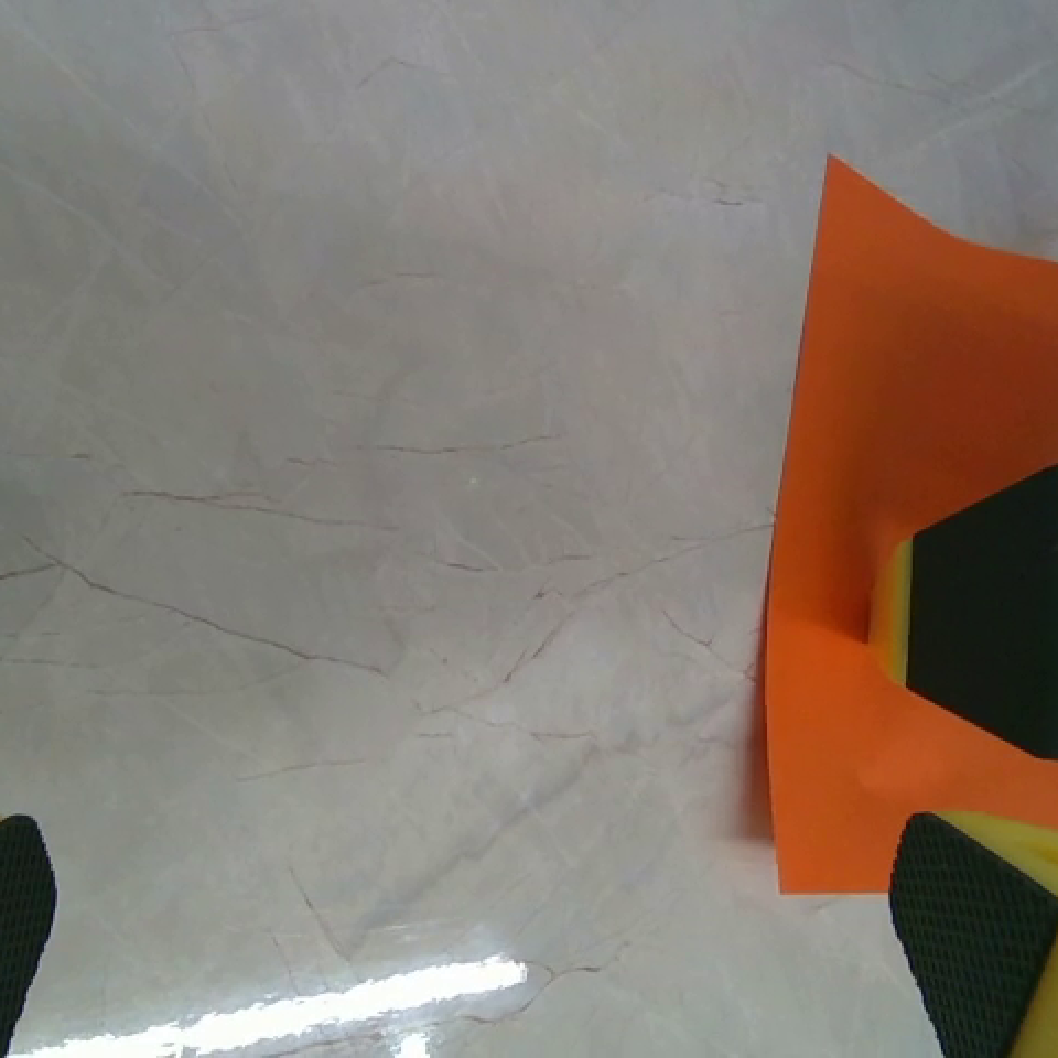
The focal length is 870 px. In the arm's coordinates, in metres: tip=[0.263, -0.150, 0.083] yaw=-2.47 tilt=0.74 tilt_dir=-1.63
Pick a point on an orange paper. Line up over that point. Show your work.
Orange paper: pixel (962, 369)
Where the gripper would land: (263, 760)
Error right in the picture ≈ 0.211 m
Error up in the picture ≈ 0.095 m
Picture right, in the arm's axes = (cos(yaw), sin(yaw)) = (cos(-2.47), sin(-2.47)) = (-0.783, -0.622)
Picture up, in the arm's axes = (-sin(yaw), cos(yaw)) = (0.622, -0.783)
Move = error right × picture right + error up × picture up = 0.211 × (-0.783, -0.622) + 0.095 × (0.622, -0.783) = (-0.106, -0.206) m
New position = tip + move = (0.263, -0.150) + (-0.106, -0.206) = (0.157, -0.356) m
Length of the move = √((-0.106)² + (-0.206)²) = 0.232 m
Lined up before moving (within 0.02 m)? 0.232 ≥ 0.02, so no
